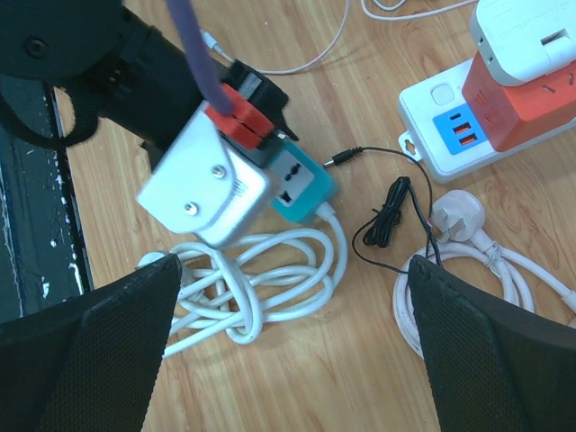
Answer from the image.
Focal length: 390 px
What is the depth value of the point at x=335, y=220? In cm, please. 30.3
How far apart, point to point, are the point at x=162, y=49 and the loose white plug at x=457, y=216? In cm, please. 22.0
How long would a straight line from the point at x=112, y=215 to the point at x=335, y=220 be? In cm, please. 21.9
quick q: the loose white plug at x=457, y=216 under 63cm from the cam? Write 1 for yes and 0 for no. 1
Is the point at x=516, y=170 less than 74cm out from the lens? Write 1 for yes and 0 for no. 1
Depth of the point at x=162, y=49 from the viewer? In cm, please. 20.0
distance from camera to the point at x=112, y=215? In cm, please. 37.9
What is the depth value of the point at x=158, y=331? In cm, please. 13.0
